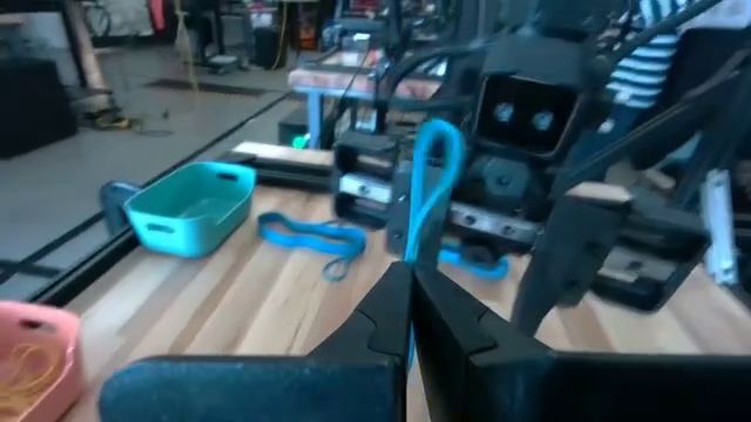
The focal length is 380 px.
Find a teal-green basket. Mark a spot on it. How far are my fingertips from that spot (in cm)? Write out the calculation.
Where the fingertips would meet: at (413, 280), depth: about 11.0 cm
Teal-green basket: at (193, 205), depth: about 53.6 cm
Forward = object depth - fingertip depth = 53.6 - 11.0 = 42.6 cm
Right of the fingertips: about -27.2 cm
Down from the fingertips: about -3.1 cm
Total distance = sqrt(forward^2 + right^2 + down^2) = sqrt(42.6^2 + (-27.2)^2 + (-3.1)^2) = 50.6 cm
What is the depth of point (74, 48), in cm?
351.5
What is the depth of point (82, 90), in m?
3.474
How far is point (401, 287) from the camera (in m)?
0.086
